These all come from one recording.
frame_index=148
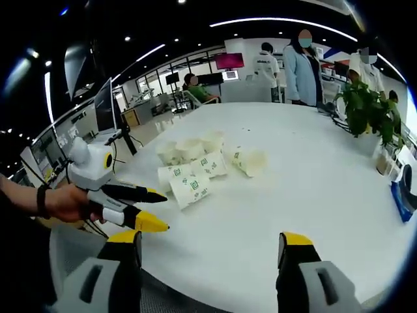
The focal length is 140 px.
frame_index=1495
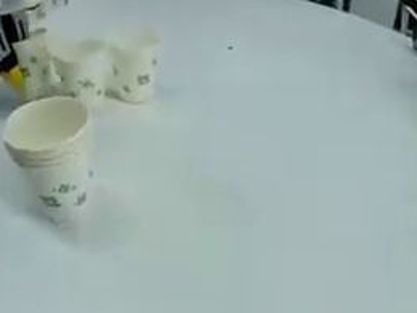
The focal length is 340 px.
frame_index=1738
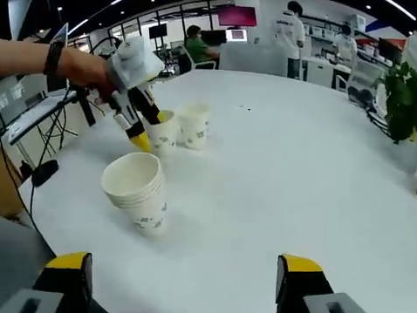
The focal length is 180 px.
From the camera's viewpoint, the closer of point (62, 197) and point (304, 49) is point (62, 197).
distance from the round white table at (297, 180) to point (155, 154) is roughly 296 mm
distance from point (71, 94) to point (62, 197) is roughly 334 mm
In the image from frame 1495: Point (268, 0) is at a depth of 958 mm.
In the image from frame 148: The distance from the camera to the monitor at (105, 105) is 434 mm.
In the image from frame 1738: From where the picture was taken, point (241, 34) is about 2473 mm away.
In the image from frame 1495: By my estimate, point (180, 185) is 348 mm from the camera.
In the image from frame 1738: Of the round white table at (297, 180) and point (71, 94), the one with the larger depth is point (71, 94).
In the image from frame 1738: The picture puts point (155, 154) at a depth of 385 mm.
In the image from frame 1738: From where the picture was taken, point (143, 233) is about 237 mm away.
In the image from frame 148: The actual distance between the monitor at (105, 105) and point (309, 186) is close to 808 mm.
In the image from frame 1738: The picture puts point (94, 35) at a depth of 4138 mm.
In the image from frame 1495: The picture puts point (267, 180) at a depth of 367 mm.
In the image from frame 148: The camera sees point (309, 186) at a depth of 279 mm.
